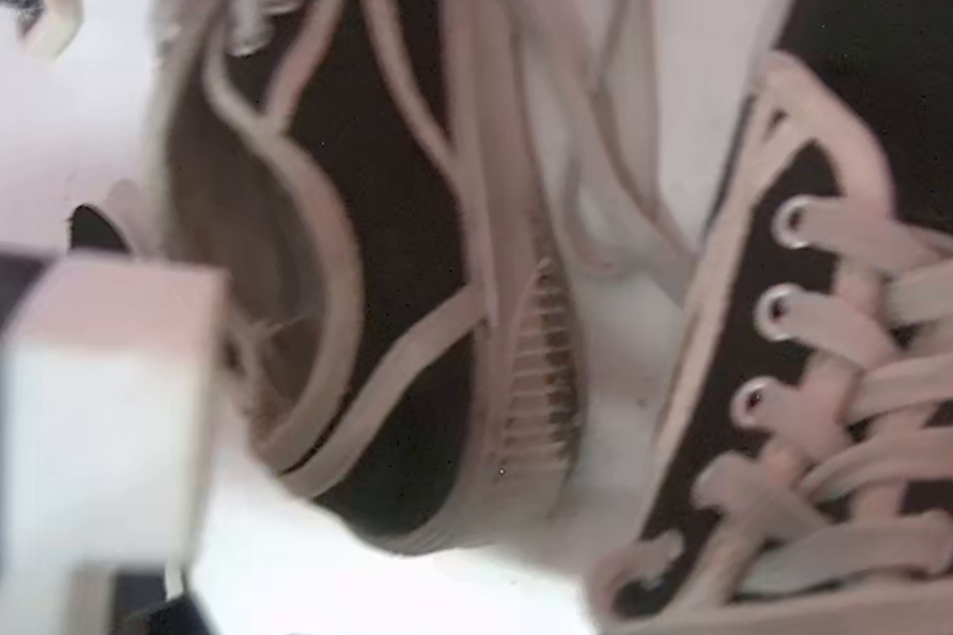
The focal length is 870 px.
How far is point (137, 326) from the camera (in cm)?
10.3
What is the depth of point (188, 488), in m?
0.106
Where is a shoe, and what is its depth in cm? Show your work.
Position in the image: (334, 107)
Opposite edges: (152, 103), (518, 70)
Size in the image = √((518 − 152)² + (103 − 70)²) = 367 px
True size ≈ 8.7 cm
Depth = focal length × true size / size in the image = 870 × 8.7 / 367 = 20.6 cm
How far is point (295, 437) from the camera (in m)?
0.195
